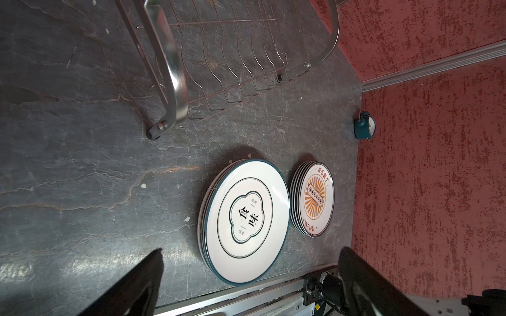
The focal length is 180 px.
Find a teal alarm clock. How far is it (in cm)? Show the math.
Position in the image: (364, 124)
Edge pixels: (353, 126), (375, 126)
Span in the image = 375 - 353 = 22 px
Real span ≈ 8.9 cm
Distance from the camera = focal length * real span / span in the image = 180 * 8.9 / 22 = 72.8 cm
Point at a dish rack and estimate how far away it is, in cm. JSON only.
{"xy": [224, 50], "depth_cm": 32.6}
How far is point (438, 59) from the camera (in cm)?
66.7
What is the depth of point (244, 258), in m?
0.320
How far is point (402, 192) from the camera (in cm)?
69.0
